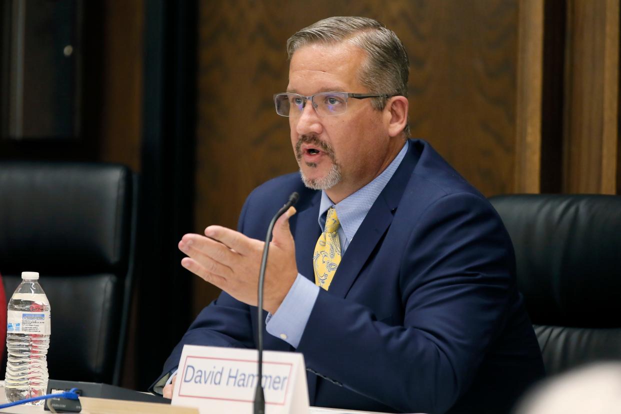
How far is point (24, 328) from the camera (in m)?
5.618
